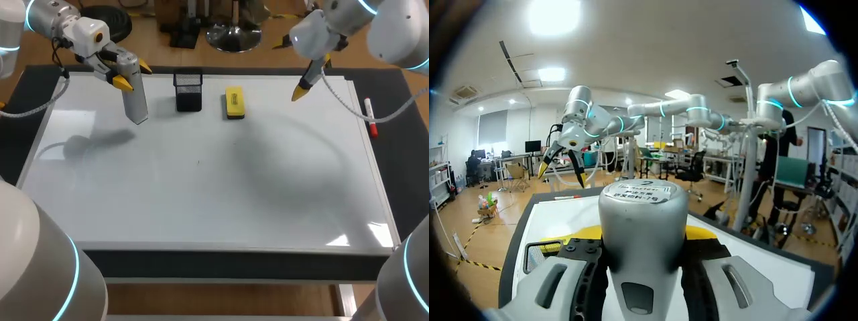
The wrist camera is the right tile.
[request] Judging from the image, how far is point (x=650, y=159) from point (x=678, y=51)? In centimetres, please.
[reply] 207.0 cm
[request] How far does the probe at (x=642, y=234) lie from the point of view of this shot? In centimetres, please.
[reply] 6.2 cm
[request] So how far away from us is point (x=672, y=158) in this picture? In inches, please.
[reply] 103.9 in
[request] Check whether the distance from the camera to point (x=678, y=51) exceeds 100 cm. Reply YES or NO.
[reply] YES
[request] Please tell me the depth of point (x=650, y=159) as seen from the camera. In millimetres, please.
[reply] 2607 mm
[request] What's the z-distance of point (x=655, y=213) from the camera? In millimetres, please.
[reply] 62 mm
